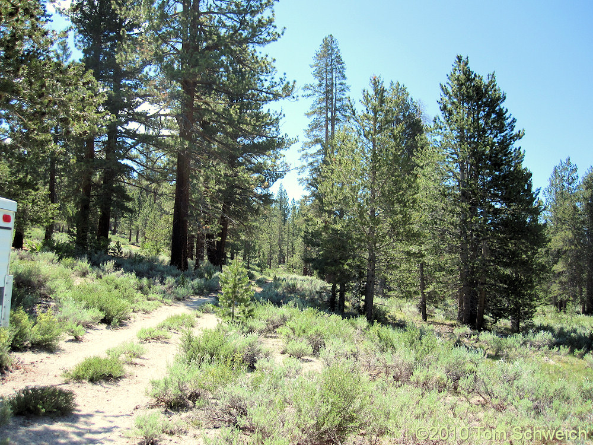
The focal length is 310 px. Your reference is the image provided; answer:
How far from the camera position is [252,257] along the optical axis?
53.6 metres

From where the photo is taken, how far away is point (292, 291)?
59.0ft

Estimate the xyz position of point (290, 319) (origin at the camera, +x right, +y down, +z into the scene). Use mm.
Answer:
(-153, 2641, 8516)

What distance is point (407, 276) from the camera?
486 inches

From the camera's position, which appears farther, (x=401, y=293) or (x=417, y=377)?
(x=401, y=293)

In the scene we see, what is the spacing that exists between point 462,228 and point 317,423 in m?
12.3

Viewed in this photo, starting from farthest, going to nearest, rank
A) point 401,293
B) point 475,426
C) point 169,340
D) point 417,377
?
point 401,293 → point 169,340 → point 417,377 → point 475,426

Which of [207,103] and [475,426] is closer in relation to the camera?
[475,426]

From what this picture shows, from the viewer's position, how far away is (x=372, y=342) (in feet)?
22.7

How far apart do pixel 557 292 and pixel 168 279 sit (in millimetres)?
31600

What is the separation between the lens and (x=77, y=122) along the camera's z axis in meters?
6.35

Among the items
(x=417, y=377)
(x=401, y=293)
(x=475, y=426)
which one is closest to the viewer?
(x=475, y=426)

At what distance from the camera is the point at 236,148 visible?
14195mm

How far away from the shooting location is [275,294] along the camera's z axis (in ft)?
47.6

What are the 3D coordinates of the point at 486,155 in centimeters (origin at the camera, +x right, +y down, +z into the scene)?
(798, -280, 1312)

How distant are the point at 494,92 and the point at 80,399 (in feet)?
55.6

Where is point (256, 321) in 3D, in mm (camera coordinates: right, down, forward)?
(-947, 2350, 7395)

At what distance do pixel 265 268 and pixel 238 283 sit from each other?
3286cm

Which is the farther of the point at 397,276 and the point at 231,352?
the point at 397,276

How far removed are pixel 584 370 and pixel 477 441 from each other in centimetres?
605

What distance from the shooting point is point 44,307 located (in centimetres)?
610

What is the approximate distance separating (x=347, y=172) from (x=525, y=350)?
7.66 m

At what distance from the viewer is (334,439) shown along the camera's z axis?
11.0 ft
